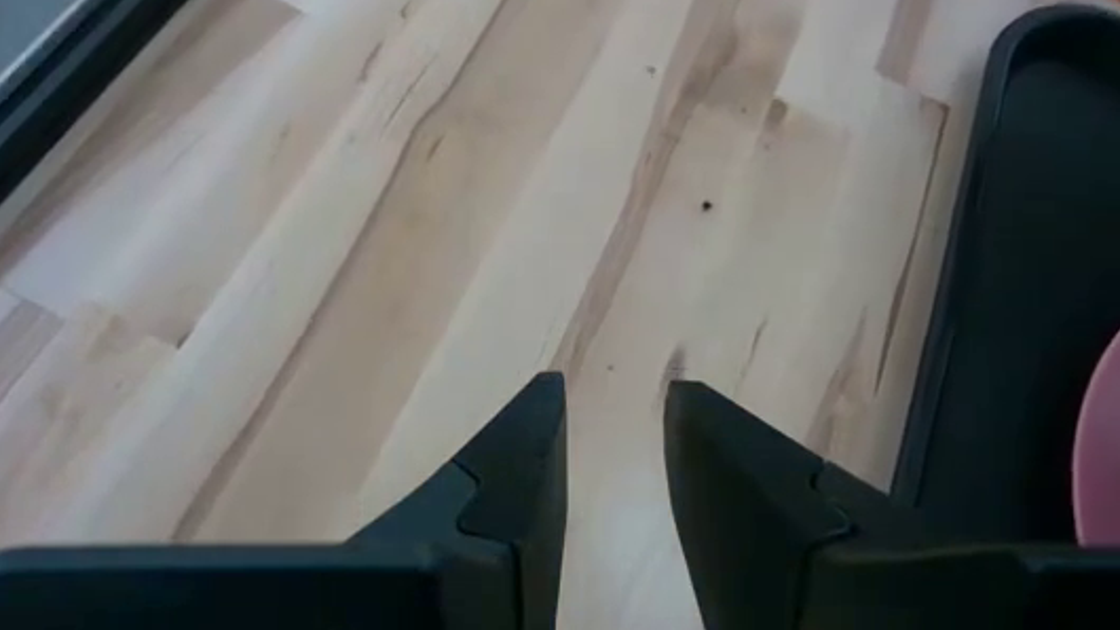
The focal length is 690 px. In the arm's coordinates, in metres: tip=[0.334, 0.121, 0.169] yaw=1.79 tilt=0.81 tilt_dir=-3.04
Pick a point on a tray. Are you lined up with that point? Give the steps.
Tray: at (1091, 199)
Going straight down, the gripper lands at: (535, 531)
Gap right in the picture ≈ 0.280 m
Gap up in the picture ≈ 0.159 m
Picture right, in the arm's axes = (cos(yaw), sin(yaw)) = (cos(1.79), sin(1.79)) = (-0.217, 0.976)
Picture up, in the arm's axes = (-sin(yaw), cos(yaw)) = (-0.976, -0.217)
Move = gap right × picture right + gap up × picture up = 0.280 × (-0.217, 0.976) + 0.159 × (-0.976, -0.217) = (-0.216, 0.239) m
New position = tip + move = (0.334, 0.121) + (-0.216, 0.239) = (0.118, 0.360) m
Length of the move = √((-0.216)² + 0.239²) = 0.322 m
Lined up (within 0.02 m)? 0.322 ≥ 0.02, so no
